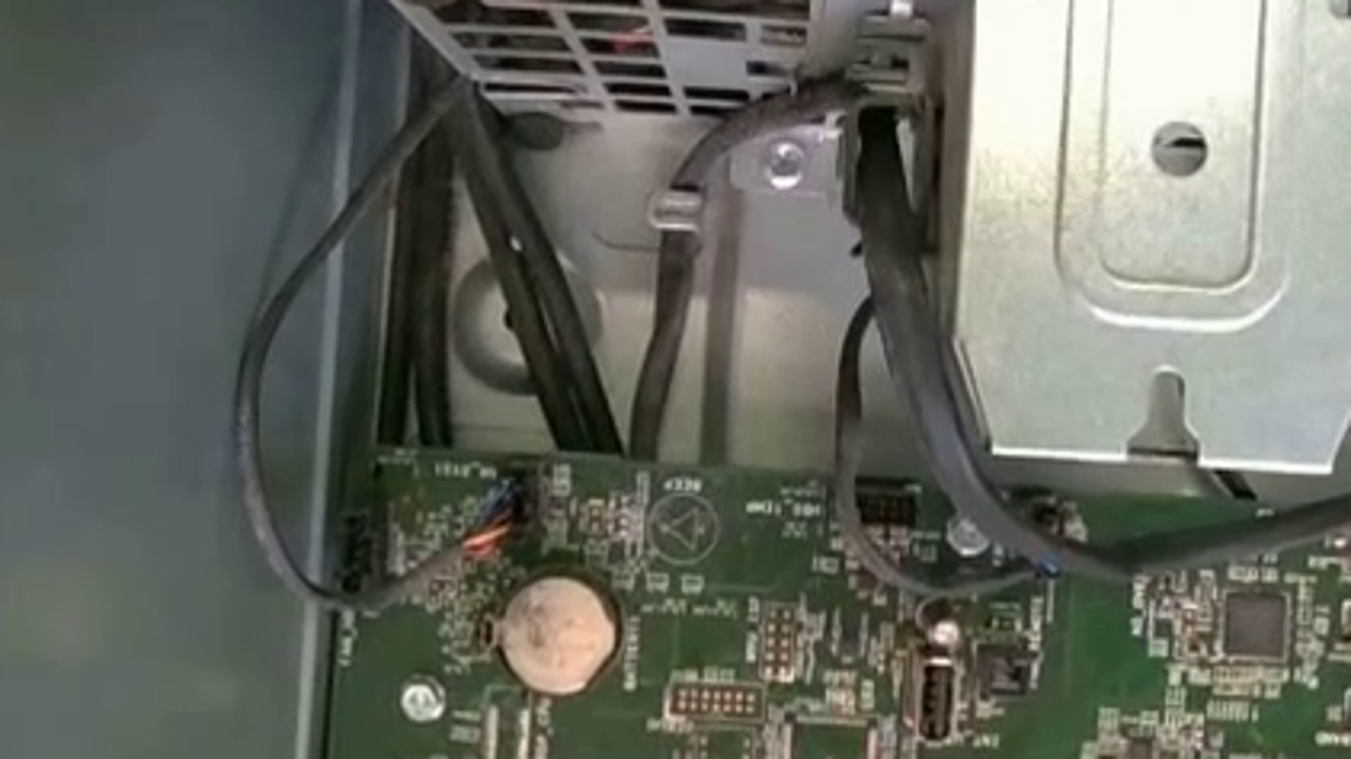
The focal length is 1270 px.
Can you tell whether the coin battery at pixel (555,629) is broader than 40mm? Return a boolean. False
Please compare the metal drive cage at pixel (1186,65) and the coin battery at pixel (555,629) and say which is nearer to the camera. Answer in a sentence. It's the metal drive cage.
